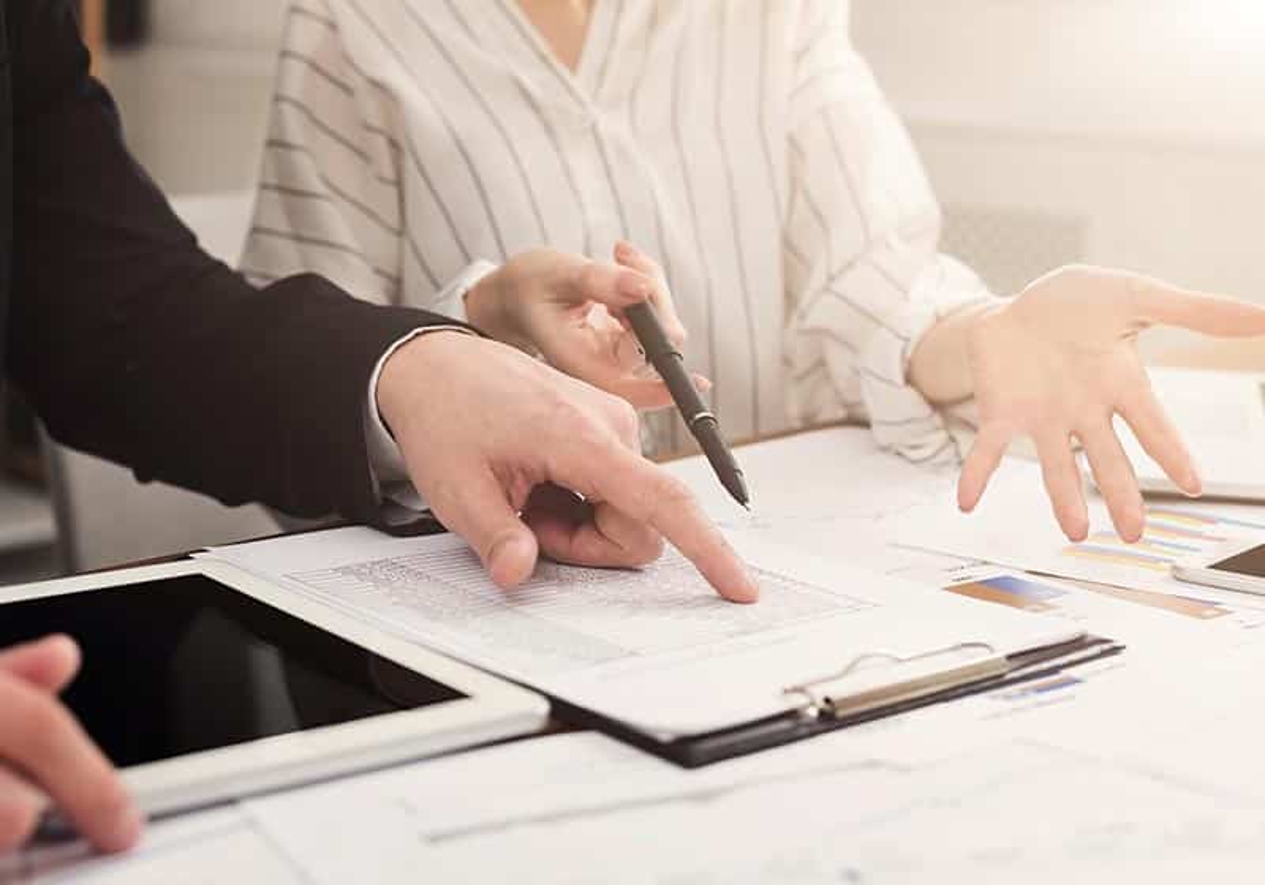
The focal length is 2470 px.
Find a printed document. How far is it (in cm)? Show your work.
Location: (639, 623)
Edge pixels: (209, 553), (1076, 636)
Apparent size = √((1076 − 209)² + (636 − 553)²) = 871 px
Real size ≈ 29.6 cm
Distance = focal length × real size / apparent size = 2470 × 29.6 / 871 = 83.9 cm
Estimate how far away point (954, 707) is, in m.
0.78
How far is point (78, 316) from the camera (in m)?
1.11
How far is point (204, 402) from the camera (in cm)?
104.6
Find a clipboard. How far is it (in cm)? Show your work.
Location: (859, 700)
Edge pixels: (560, 719), (1120, 643)
Apparent size = √((1120 − 560)² + (719 − 643)²) = 565 px
Real size ≈ 17.8 cm
Distance = focal length × real size / apparent size = 2470 × 17.8 / 565 = 77.8 cm
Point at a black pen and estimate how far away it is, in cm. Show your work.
Location: (687, 399)
Edge pixels: (634, 305), (748, 509)
Apparent size = √((748 − 634)² + (509 − 305)²) = 234 px
Real size ≈ 9.5 cm
Distance = focal length × real size / apparent size = 2470 × 9.5 / 234 = 100.3 cm
